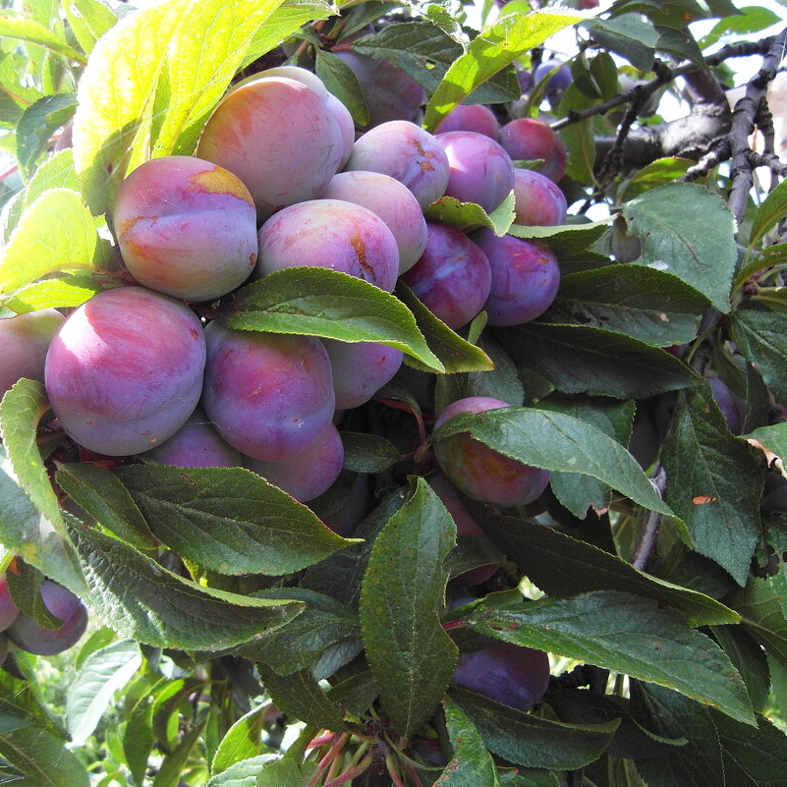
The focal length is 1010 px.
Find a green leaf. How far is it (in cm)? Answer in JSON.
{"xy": [622, 644], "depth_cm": 30.6}
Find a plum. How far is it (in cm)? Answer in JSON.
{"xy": [126, 370], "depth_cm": 25.6}
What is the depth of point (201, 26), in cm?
25.8
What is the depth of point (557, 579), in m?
0.34
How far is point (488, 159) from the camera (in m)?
0.38
